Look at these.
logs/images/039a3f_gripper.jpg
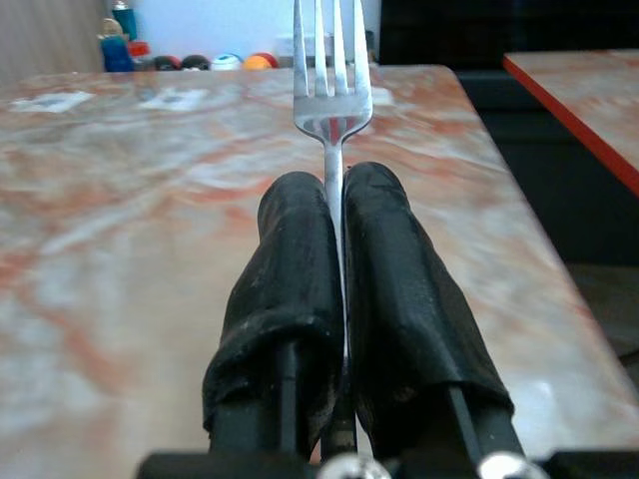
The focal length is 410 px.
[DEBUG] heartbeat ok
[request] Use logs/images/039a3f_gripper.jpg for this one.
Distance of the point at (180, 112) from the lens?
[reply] Around 606mm.
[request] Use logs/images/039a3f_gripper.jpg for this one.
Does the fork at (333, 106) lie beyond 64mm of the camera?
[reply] Yes.
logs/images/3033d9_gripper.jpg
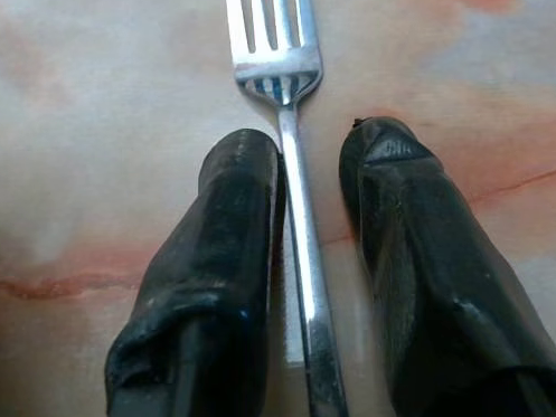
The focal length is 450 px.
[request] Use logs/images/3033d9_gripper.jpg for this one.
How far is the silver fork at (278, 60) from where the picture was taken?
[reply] Around 115mm.
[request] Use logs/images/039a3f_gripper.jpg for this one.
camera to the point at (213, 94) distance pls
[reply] Around 699mm.
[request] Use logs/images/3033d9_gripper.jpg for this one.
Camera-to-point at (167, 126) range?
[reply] Around 115mm.
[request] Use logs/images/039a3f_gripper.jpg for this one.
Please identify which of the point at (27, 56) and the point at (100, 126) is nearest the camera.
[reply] The point at (100, 126).
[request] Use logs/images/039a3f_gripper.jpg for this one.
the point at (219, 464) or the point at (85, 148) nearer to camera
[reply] The point at (219, 464).
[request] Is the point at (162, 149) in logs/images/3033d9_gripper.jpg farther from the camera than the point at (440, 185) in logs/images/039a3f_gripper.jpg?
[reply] No.
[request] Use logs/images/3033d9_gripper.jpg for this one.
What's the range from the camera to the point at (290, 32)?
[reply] Around 119mm.
